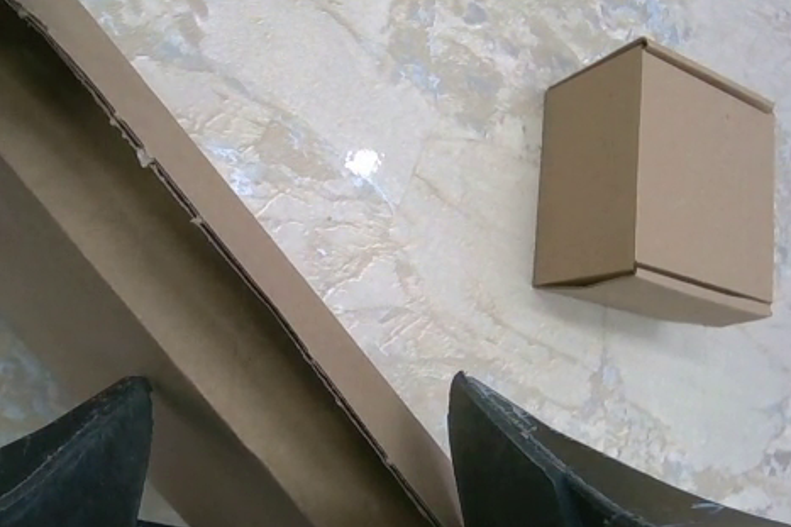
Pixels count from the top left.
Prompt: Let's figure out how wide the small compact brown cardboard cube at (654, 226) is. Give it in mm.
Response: 117

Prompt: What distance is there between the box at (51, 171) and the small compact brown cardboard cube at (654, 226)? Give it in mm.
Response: 268

